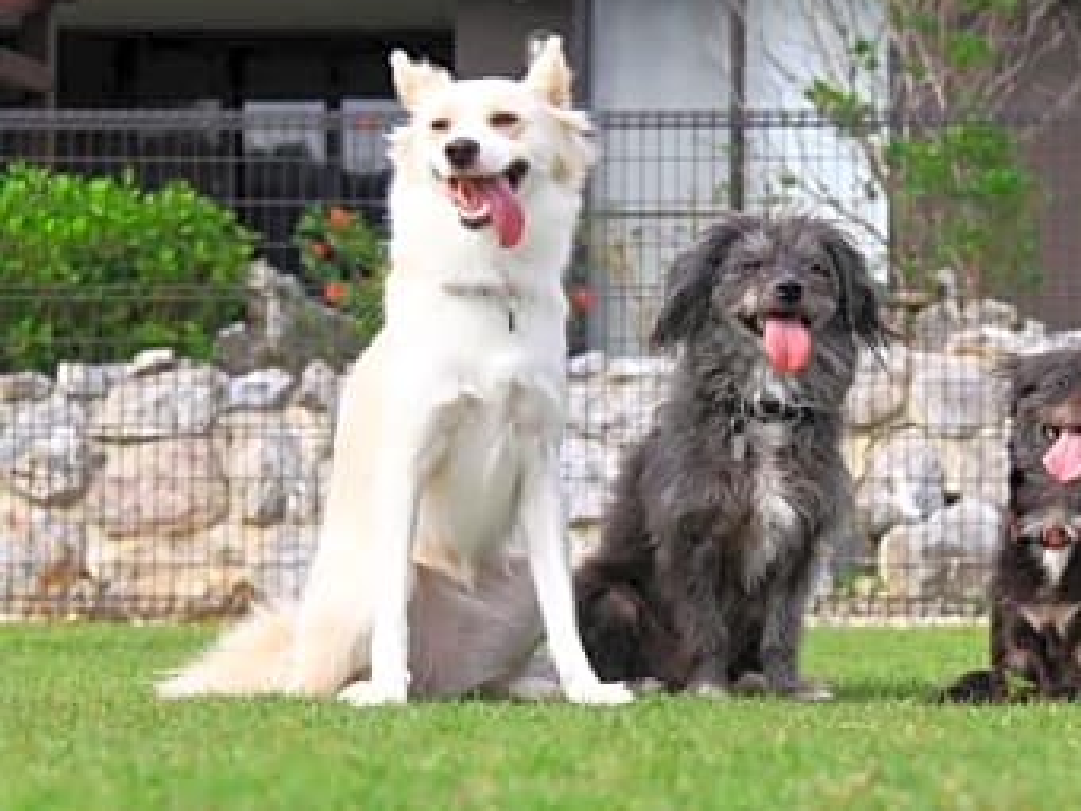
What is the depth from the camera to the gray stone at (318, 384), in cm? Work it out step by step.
Edge pixels: (326, 362), (312, 411)
Actual size parallel to the image plane ≈ 25.8 cm
Apparent size = √((326 − 312)² + (411 − 362)²) = 51 px
Focal length ≈ 3240 px
Distance = focal length × actual size / apparent size = 3240 × 25.8 / 51 = 1639.1 cm
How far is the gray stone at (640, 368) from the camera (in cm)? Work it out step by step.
Edge pixels: (606, 367), (673, 368)
Actual size parallel to the image plane ≈ 33.9 cm
Apparent size = √((673 − 606)² + (368 − 367)²) = 67 px
Distance = focal length × actual size / apparent size = 3240 × 33.9 / 67 = 1639.3 cm
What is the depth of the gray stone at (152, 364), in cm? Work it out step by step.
Edge pixels: (127, 367), (177, 355)
Actual size parallel to the image plane ≈ 26.0 cm
Apparent size = √((177 − 127)² + (367 − 355)²) = 51 px
Distance = focal length × actual size / apparent size = 3240 × 26.0 / 51 = 1651.8 cm
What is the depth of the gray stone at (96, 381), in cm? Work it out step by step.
Edge pixels: (55, 374), (126, 375)
Actual size parallel to the image plane ≈ 35.5 cm
Apparent size = √((126 − 55)² + (375 − 374)²) = 71 px
Distance = focal length × actual size / apparent size = 3240 × 35.5 / 71 = 1620.0 cm
